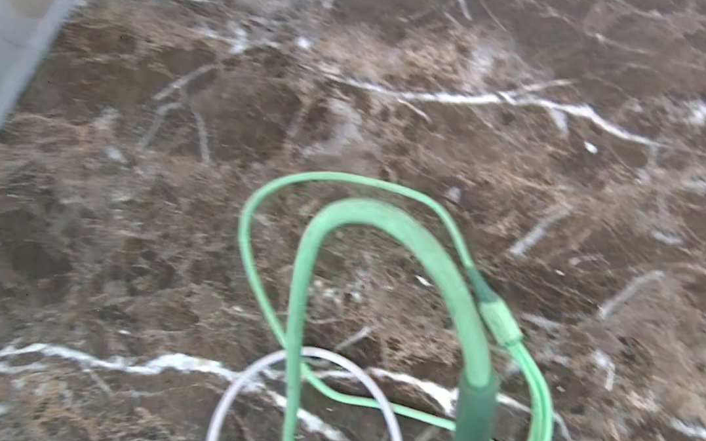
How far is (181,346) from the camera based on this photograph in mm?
244

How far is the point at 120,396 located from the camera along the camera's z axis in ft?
0.793

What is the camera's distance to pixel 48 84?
0.320 meters

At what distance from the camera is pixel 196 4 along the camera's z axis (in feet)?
1.060

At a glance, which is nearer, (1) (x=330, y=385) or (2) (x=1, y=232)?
(1) (x=330, y=385)

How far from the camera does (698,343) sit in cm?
19.6

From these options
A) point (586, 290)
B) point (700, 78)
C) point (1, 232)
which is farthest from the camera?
point (1, 232)

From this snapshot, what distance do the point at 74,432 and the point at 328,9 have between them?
10.70 inches

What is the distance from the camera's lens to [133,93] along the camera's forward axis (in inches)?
12.07

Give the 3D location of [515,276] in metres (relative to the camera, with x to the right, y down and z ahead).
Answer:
(0.087, 0.028, 0.224)

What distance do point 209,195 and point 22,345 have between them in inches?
4.84

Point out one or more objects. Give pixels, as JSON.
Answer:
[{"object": "green cable", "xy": [383, 219]}]

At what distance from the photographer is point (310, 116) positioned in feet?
0.914

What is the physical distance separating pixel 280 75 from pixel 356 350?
169 millimetres

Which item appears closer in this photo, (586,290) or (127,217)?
(586,290)

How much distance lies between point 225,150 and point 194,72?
0.060 meters

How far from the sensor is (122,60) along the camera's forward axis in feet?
1.041

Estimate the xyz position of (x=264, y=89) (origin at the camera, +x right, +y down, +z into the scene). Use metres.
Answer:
(-0.053, -0.076, 0.291)
